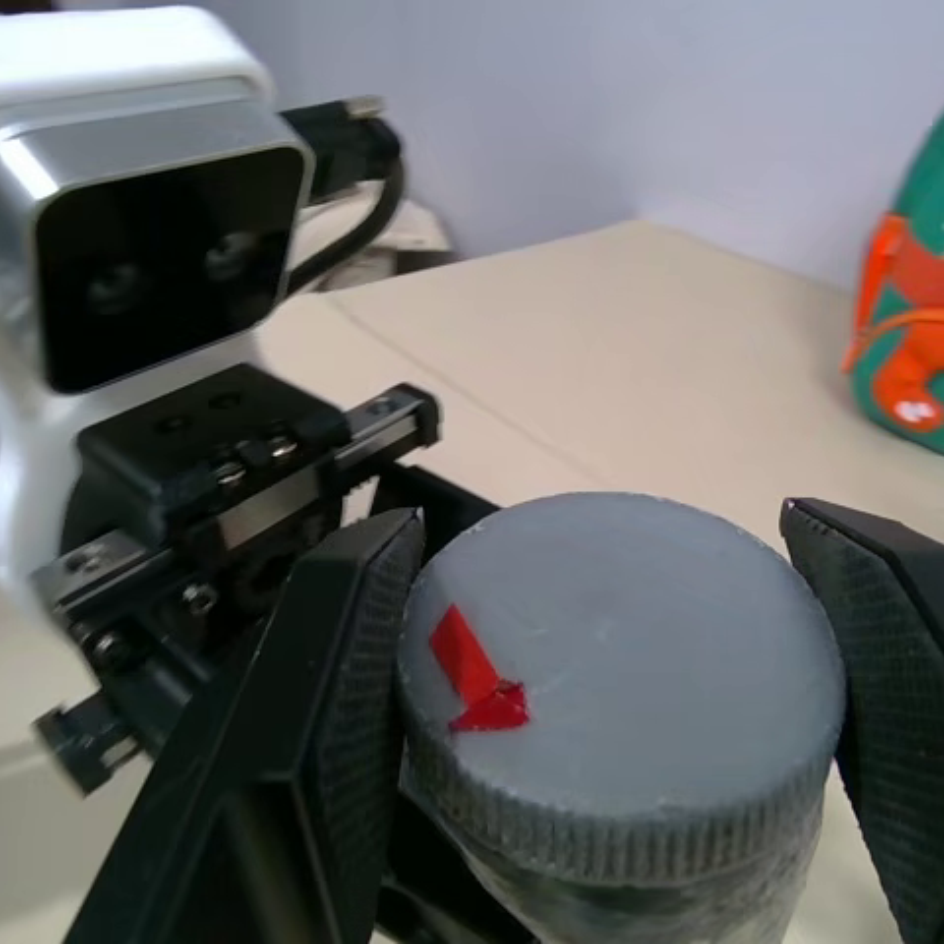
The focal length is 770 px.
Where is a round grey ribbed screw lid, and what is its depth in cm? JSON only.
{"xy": [624, 679], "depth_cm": 7.7}
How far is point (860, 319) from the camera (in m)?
0.478
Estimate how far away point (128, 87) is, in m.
0.101
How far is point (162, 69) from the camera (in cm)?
10.3
